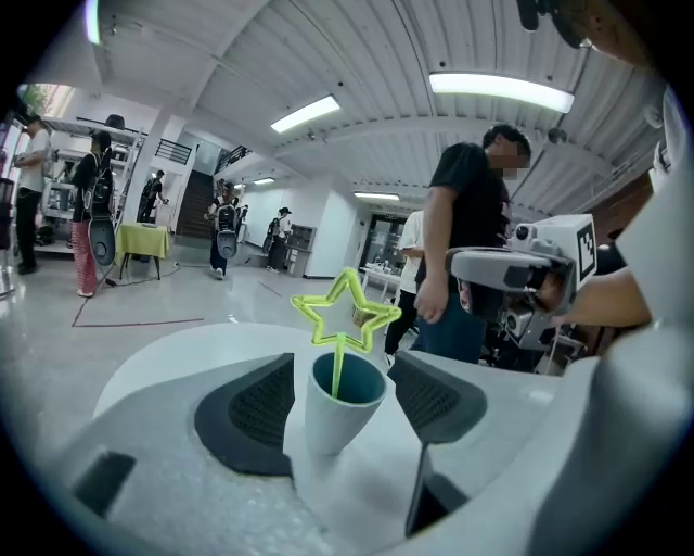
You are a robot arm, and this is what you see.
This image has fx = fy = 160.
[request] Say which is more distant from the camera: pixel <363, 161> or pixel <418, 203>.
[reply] pixel <418, 203>
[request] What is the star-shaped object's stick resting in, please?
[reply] A cup, light on the outside
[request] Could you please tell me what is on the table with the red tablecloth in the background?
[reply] The tablecloth is yellow-green, not red.
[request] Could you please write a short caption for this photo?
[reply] Gripper view of a busy indoor workspace
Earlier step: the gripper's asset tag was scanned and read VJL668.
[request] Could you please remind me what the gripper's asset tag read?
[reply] VJL668
